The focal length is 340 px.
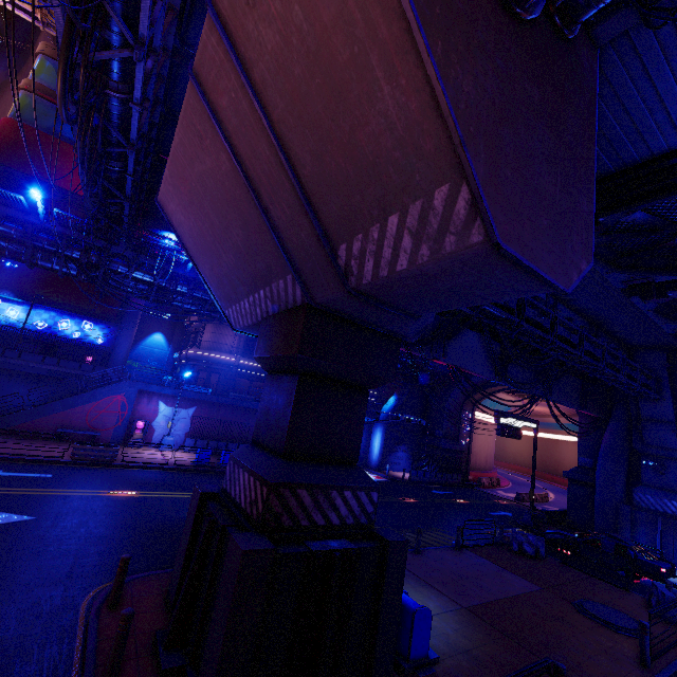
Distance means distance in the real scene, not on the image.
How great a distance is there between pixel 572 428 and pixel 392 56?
68.0 metres

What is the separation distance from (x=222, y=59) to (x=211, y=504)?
9037 millimetres

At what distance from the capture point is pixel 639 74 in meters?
6.67

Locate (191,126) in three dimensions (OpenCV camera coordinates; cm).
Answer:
(-314, -454, 725)

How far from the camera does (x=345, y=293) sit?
21.0 feet

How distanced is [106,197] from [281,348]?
56.4ft

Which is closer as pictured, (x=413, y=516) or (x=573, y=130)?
(x=573, y=130)

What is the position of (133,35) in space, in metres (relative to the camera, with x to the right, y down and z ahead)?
(-5.78, -8.55, 9.55)

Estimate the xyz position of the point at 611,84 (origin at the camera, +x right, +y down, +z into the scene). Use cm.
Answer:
(560, -521, 693)

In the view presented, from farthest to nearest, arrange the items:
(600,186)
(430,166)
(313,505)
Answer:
1. (600,186)
2. (313,505)
3. (430,166)

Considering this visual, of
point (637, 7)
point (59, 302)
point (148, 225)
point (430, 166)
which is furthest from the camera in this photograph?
point (59, 302)

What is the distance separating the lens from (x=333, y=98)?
4.42 metres

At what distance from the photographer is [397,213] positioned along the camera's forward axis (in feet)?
15.1

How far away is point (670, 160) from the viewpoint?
794cm

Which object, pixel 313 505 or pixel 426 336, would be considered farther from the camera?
pixel 426 336

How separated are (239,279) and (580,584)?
60.7 feet

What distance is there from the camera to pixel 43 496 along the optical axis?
44.9 feet

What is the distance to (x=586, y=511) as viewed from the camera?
2519cm

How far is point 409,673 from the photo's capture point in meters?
7.43

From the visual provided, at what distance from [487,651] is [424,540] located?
8.60 meters

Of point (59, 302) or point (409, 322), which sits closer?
point (409, 322)

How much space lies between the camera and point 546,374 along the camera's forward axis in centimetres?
1958

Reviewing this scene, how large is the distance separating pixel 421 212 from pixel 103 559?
1276 centimetres
